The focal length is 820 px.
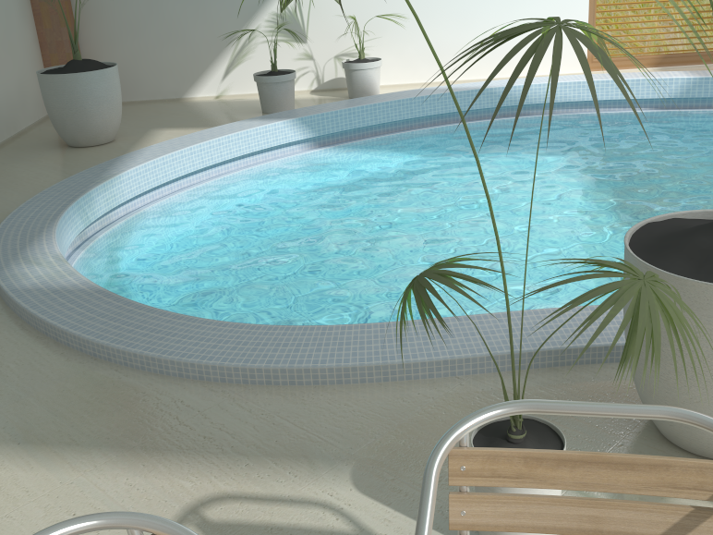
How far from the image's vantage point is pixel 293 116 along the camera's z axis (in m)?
7.35

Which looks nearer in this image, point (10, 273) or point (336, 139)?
point (10, 273)

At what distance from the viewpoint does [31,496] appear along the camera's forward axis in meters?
2.61

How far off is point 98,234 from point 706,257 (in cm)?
439

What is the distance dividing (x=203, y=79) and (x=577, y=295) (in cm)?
579

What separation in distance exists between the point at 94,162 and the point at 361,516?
495 centimetres

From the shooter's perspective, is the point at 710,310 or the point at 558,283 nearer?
the point at 558,283

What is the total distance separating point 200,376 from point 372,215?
272cm

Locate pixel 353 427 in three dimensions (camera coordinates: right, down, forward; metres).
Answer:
(-0.01, 0.55, 2.83)

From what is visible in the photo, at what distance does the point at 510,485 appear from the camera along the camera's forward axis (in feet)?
4.99

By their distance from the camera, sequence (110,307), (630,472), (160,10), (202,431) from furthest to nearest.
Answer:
(160,10), (110,307), (202,431), (630,472)

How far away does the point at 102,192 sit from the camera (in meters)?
5.69

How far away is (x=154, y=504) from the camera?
2.52 metres

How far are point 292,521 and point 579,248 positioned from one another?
3043 millimetres

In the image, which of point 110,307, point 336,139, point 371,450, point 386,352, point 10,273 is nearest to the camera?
point 371,450

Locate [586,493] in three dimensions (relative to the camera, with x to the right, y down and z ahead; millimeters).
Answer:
(679, 669, 2410)

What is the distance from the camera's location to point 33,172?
6418mm

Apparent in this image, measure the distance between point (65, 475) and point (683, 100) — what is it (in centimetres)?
727

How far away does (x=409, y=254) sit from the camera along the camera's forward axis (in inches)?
196

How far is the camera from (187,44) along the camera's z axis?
8.71 metres

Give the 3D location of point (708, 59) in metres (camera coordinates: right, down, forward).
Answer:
(3.92, -2.31, 8.95)

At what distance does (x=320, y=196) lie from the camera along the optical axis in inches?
244

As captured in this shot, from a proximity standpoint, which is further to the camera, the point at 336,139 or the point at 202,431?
the point at 336,139
